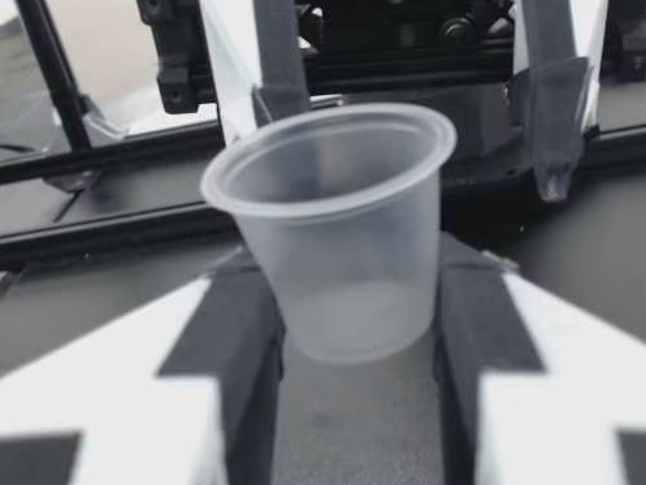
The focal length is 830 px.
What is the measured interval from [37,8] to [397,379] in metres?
0.483

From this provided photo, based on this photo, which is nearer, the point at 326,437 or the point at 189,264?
the point at 326,437

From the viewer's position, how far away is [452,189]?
1.582 ft

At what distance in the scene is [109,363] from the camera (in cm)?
7.6

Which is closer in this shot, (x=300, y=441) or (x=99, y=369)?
(x=99, y=369)

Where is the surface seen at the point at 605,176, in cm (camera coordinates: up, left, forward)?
(4.2, -17.6, 51.4)

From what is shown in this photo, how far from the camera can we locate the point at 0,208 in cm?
72.5

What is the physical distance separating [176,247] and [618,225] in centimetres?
28.4

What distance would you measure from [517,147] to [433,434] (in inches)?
8.40

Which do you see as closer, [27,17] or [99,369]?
[99,369]

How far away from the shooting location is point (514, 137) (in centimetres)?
49.5

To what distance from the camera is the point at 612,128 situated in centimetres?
52.4

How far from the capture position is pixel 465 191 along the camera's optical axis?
48.0 centimetres

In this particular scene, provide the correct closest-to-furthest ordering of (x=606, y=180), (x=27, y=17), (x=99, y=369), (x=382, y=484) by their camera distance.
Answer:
1. (x=99, y=369)
2. (x=382, y=484)
3. (x=606, y=180)
4. (x=27, y=17)

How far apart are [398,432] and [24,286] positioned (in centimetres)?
31.9

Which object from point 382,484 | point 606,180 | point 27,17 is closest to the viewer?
point 382,484

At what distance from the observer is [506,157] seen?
1.603 ft

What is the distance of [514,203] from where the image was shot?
489 millimetres

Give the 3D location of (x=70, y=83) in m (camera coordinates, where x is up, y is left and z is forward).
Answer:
(0.138, 0.219, 0.731)

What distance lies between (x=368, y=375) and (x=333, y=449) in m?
0.050

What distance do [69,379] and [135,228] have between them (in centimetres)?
52.0

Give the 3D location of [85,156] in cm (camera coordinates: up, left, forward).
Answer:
(7.7, 21.3, 75.1)

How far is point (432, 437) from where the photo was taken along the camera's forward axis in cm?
34.2
